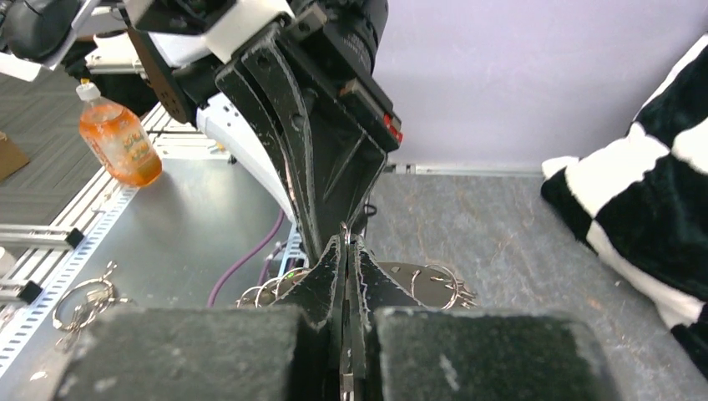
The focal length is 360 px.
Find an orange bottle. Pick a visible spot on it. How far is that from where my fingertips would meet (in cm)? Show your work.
Where the fingertips would meet: at (348, 242), depth ~ 15.0 cm
Orange bottle: at (117, 141), depth ~ 64.0 cm
Ahead = object depth - fingertip depth = 64.0 - 15.0 = 49.0 cm
Right of the fingertips ~ -41.8 cm
Down from the fingertips ~ -12.4 cm
Total distance = sqrt(ahead**2 + right**2 + down**2) = sqrt(49.0**2 + (-41.8)**2 + (-12.4)**2) = 65.6 cm
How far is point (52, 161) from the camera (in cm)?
207.4
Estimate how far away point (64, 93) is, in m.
2.652
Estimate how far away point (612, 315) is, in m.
0.490
